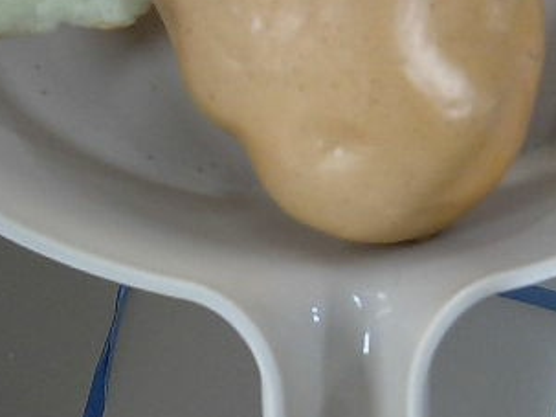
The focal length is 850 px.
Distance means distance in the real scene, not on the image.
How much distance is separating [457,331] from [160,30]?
0.276 metres

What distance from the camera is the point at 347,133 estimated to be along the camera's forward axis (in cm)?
15.5

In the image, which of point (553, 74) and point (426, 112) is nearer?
point (426, 112)

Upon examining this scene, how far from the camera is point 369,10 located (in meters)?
0.150

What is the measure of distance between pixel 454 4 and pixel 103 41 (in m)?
0.092

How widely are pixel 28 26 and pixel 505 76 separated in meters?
0.101

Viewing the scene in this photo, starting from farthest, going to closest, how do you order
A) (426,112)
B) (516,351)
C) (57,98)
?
(516,351)
(57,98)
(426,112)

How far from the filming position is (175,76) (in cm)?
21.1

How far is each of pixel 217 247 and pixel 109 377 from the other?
11.63 inches

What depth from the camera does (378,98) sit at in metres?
0.152

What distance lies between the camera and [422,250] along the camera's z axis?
6.58 inches

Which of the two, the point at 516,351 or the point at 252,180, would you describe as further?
the point at 516,351

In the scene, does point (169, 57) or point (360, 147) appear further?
point (169, 57)

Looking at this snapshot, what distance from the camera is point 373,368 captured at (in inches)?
5.97

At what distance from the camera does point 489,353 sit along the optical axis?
0.436 m

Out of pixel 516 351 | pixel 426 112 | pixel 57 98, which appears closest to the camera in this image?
pixel 426 112

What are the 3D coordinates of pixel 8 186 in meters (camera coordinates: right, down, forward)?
(-0.052, -0.004, 0.167)

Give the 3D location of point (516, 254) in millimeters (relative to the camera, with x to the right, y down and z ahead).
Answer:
(44, 8, 156)

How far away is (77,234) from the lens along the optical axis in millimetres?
160

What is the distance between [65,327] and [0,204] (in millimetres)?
302

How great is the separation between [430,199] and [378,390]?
0.120ft

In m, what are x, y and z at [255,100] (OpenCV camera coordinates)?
(-0.004, -0.020, 0.161)

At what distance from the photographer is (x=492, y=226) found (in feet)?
0.560
